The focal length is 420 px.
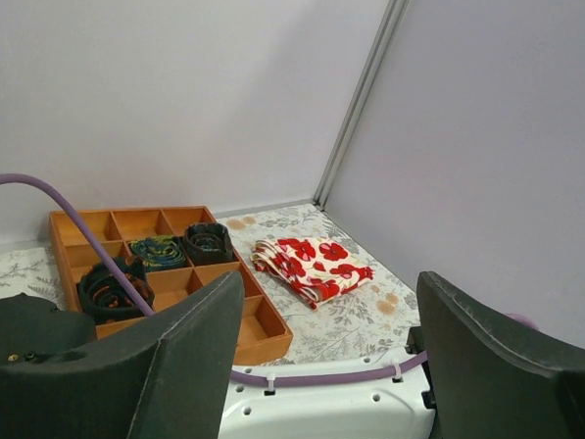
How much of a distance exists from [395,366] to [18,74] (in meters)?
0.584

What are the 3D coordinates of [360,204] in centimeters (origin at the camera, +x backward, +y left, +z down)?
(-106.4, -17.4, -3.8)

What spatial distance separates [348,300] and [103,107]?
528 millimetres

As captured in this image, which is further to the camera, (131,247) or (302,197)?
(302,197)

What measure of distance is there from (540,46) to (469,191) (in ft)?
0.964

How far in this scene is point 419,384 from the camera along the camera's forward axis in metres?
0.302

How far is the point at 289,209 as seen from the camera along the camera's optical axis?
1.036 metres

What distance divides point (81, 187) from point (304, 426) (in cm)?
58.6

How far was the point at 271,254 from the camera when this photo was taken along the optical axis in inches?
31.54

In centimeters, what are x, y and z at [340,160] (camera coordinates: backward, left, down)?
(-108.5, -12.6, -15.3)

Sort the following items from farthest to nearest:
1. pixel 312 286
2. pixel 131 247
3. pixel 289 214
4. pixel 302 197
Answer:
pixel 302 197, pixel 289 214, pixel 312 286, pixel 131 247

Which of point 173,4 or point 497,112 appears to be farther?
point 497,112

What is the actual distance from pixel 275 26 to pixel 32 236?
1.762ft

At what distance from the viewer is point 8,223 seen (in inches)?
26.95

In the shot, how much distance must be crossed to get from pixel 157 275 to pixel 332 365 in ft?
1.339

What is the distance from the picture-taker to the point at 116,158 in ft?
2.389

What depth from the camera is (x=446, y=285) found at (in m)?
0.119

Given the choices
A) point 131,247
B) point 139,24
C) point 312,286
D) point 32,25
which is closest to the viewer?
point 32,25

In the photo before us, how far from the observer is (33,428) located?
0.055m

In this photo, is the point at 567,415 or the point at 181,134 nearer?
the point at 567,415

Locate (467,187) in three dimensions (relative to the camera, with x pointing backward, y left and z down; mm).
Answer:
(-840, -364, -66)

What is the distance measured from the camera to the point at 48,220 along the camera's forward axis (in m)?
0.718

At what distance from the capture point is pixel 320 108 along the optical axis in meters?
0.961
